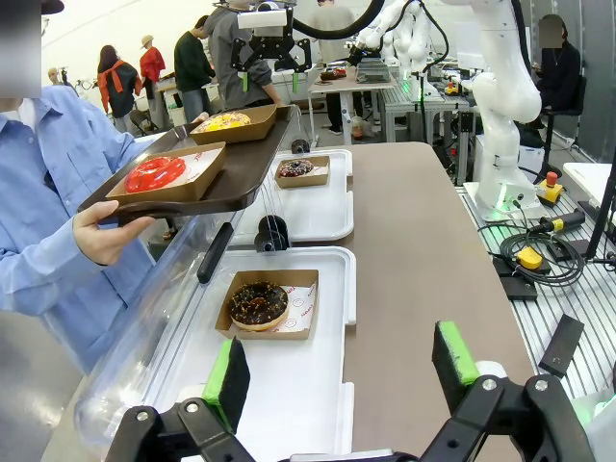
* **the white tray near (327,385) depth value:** 16.4 inches
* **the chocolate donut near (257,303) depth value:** 20.5 inches
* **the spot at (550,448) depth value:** 2.5 inches
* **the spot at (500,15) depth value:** 23.2 inches
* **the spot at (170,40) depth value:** 165.9 inches
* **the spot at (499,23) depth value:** 23.8 inches
